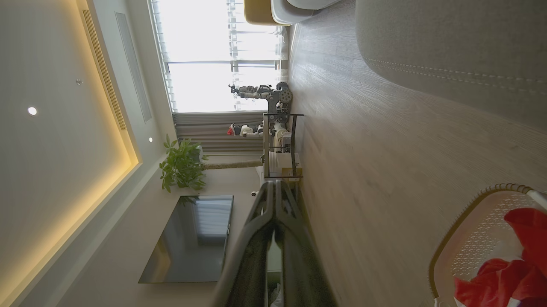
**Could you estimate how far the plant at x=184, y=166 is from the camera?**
about 12.2 feet

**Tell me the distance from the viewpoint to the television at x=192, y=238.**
about 8.2 feet

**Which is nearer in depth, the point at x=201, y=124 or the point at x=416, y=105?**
the point at x=416, y=105

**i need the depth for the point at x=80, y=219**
about 8.0 feet

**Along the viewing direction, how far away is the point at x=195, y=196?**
about 10.5 feet

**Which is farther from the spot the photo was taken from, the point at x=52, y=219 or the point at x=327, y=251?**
the point at x=52, y=219

